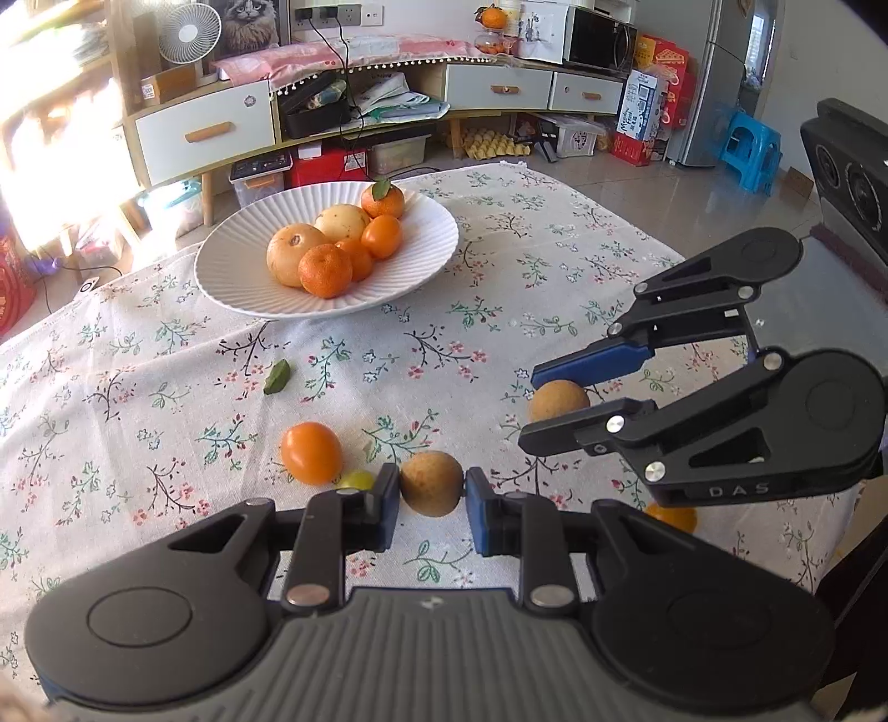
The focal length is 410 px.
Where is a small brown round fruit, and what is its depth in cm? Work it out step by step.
Pixel: (430, 475)
Endpoints: (431, 451), (431, 516)
Span in the image = 516 − 451 = 65 px
True span ≈ 2.5 cm
Distance = focal length × true span / span in the image = 410 × 2.5 / 65 = 15.8 cm
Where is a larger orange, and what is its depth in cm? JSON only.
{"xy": [325, 269], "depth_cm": 26.3}
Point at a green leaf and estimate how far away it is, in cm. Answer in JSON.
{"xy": [278, 374], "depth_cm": 26.3}
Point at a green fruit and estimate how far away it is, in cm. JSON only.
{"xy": [359, 477], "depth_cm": 19.7}
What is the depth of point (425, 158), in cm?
131.4
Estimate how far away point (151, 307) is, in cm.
31.0
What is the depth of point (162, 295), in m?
0.322
